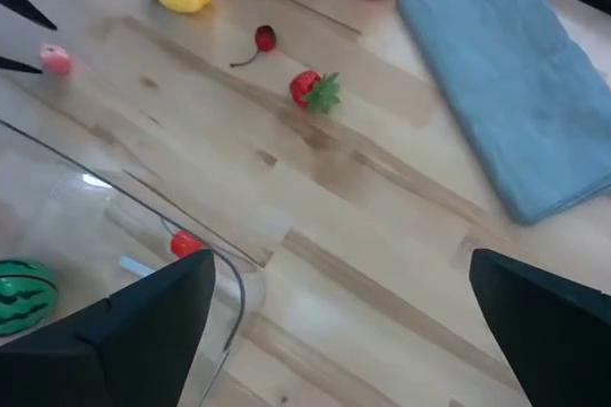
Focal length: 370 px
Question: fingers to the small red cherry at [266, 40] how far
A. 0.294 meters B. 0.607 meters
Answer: A.

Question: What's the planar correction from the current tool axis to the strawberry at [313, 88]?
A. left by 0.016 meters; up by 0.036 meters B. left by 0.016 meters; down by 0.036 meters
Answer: A.

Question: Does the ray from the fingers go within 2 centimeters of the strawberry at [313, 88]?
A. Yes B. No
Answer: B.

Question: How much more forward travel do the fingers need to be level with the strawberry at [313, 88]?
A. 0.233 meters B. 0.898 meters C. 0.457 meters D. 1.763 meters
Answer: A.

